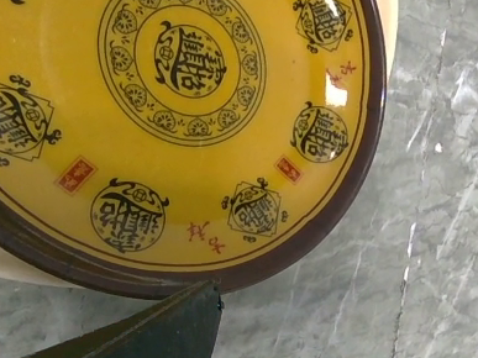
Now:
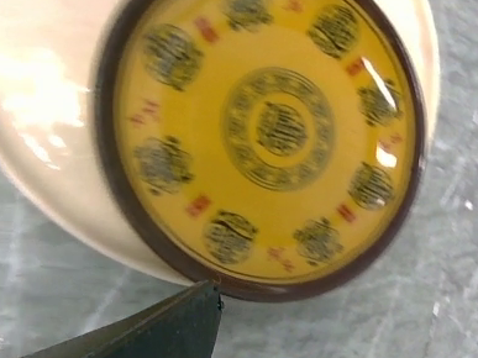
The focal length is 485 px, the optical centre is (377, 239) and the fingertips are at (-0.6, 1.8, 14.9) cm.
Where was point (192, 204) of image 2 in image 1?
[65, 174]
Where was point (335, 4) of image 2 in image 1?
out of view
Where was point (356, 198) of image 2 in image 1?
[300, 149]
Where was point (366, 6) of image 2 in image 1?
out of view
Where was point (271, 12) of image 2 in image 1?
out of view
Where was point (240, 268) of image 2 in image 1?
[149, 256]
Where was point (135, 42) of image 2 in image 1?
out of view
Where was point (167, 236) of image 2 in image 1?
[30, 222]
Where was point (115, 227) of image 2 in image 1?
out of view
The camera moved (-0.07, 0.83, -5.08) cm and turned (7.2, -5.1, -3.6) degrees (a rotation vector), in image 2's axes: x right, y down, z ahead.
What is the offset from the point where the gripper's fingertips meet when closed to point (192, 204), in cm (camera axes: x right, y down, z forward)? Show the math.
In image 1: (65, 174)
Lens distortion: small
Without the rotation = (65, 174) rotated by (-7.2, 5.1, 3.6) degrees = (128, 220)
Shift in x = 128 - 192 = -64 px
Pixels from centre = 128 - 377 = -249 px
Depth = (focal length * move right - pixels from centre * move ahead) / shift = (485 * (-0.07) - (-249) * (-5.08)) / (-64) = (-33.95 - 1264.92) / (-64) = -1298.87 / (-64) = 20.3 cm
Right of the camera = (x - centre x) * depth / focal length = (192 - 377) * 20.3 / 485 = -7.7 cm
Down from the camera = (y - centre y) * depth / focal length = (204 - 239) * 20.3 / 485 = -1.5 cm
Offset = (right, down, depth) - fingertips = (-7.7, -1.5, 20.3) - (-0.6, 1.8, 14.9) = (-7.1, -3.3, 5.4) cm
Would the fingertips close on that exact spot? no
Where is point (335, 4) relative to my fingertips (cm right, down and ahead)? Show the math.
In image 1: out of view, so can't triangulate
Depth: about 22.2 cm
Right of the camera = (x - centre x) * depth / focal length = (335 - 377) * 22.2 / 485 = -1.9 cm
Down from the camera = (y - centre y) * depth / focal length = (4 - 239) * 22.2 / 485 = -10.8 cm
Offset = (right, down, depth) - fingertips = (-1.9, -10.8, 22.2) - (-0.6, 1.8, 14.9) = (-1.3, -12.6, 7.3) cm
Would the fingertips close on that exact spot? no
